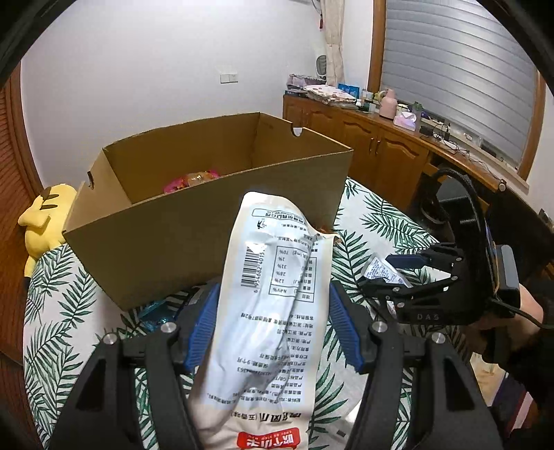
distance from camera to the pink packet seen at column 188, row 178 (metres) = 0.332
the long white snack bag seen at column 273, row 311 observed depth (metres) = 0.100
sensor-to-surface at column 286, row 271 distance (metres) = 0.112
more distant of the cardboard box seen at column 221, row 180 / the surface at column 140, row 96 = surface at column 140, row 96
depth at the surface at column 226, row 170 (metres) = 0.409
